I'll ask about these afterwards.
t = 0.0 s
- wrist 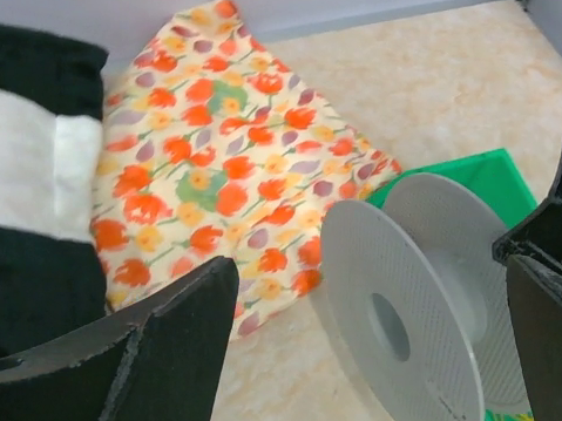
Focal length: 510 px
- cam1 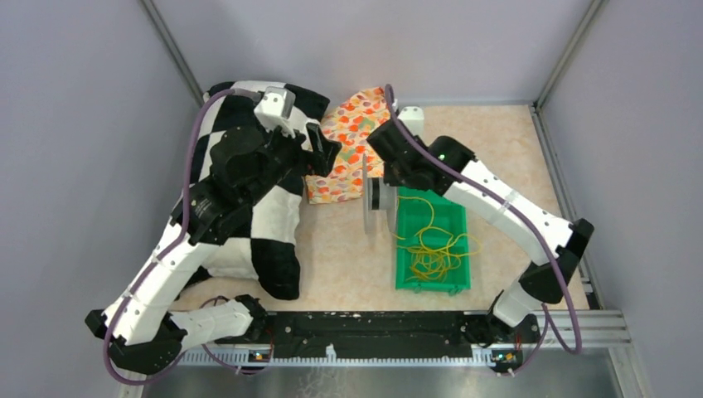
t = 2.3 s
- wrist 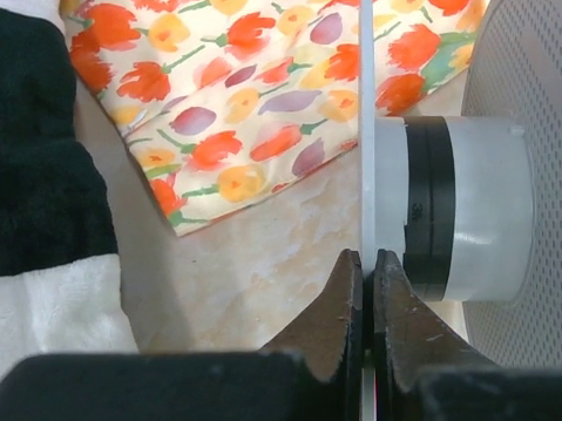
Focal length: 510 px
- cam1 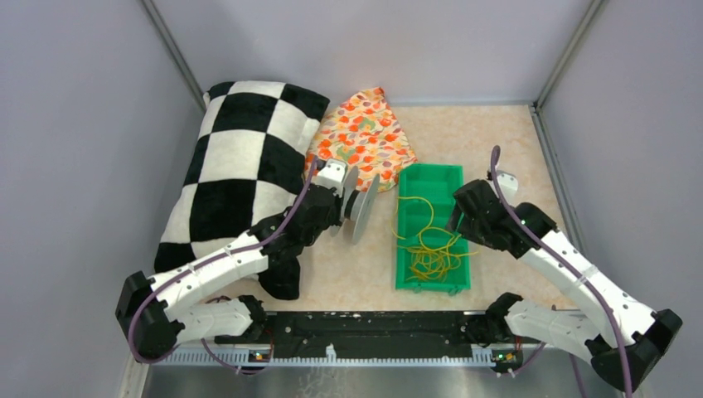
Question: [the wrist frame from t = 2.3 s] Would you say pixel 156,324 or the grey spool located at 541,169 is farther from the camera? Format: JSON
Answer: {"estimate": "pixel 156,324"}

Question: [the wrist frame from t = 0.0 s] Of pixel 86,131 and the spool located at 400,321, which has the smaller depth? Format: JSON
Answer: {"estimate": "spool located at 400,321"}

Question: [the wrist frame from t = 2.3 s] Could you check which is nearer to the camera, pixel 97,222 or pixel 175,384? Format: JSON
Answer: {"estimate": "pixel 175,384"}

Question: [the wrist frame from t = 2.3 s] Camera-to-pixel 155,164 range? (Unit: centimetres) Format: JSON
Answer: {"estimate_cm": 33.8}

